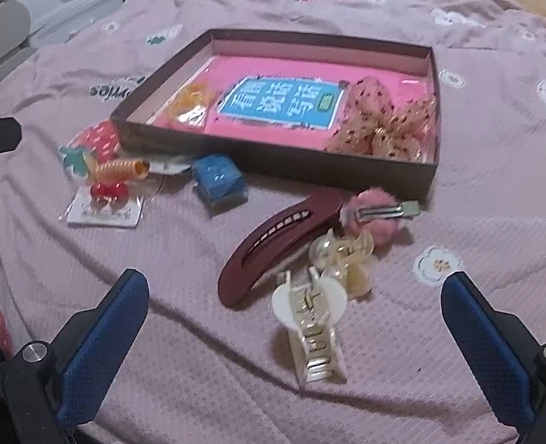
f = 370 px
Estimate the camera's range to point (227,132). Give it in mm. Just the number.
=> 357
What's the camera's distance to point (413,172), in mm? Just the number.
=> 258
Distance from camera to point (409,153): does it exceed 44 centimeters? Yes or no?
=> No
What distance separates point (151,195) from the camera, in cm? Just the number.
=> 31
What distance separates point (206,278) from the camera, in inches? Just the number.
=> 10
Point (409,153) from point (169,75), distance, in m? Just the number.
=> 0.29
